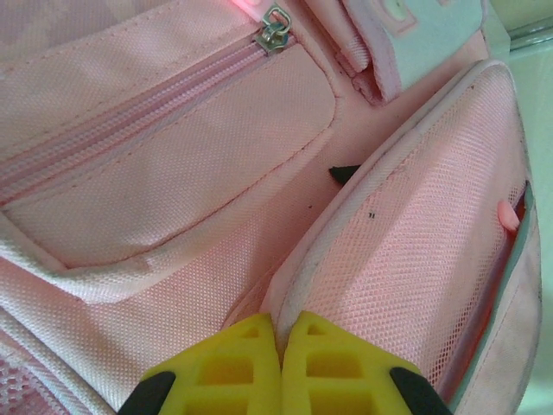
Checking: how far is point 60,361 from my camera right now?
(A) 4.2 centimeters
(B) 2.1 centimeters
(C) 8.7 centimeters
C
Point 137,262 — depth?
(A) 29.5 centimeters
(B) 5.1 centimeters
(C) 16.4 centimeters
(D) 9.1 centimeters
D
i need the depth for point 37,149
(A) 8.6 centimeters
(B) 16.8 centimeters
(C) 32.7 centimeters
A
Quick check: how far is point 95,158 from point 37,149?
1.3 centimeters.
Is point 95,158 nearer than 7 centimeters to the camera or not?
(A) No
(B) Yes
A
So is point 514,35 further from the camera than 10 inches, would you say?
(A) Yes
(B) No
A
